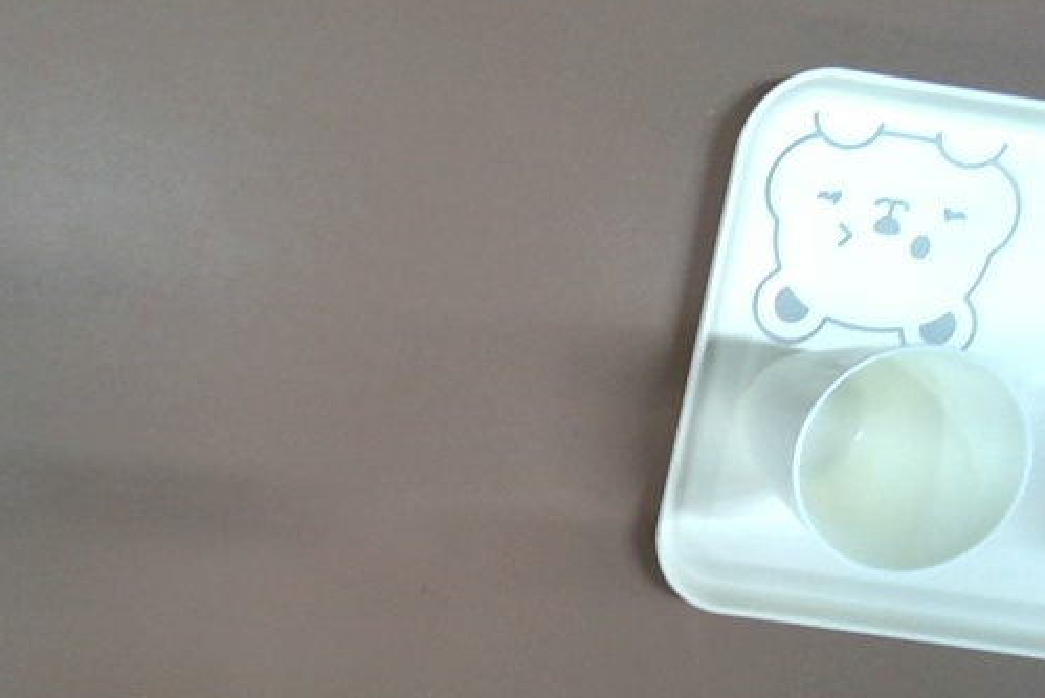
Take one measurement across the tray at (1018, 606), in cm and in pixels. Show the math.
Physical span ≈ 22.3 cm
Edges: (873, 633), (949, 87)
Apparent span = sqrt((949 - 873)^2 + (633 - 87)^2) = 551 px
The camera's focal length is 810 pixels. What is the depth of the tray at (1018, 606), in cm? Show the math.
Distance = focal length * physical span / apparent span = 810 * 22.3 / 551 = 32.8 cm
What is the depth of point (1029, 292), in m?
0.329
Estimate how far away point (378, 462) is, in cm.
34.8
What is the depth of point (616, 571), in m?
0.357
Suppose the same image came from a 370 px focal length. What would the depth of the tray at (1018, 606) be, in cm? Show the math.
Distance = focal length * physical span / apparent span = 370 * 22.3 / 551 = 15.0 cm
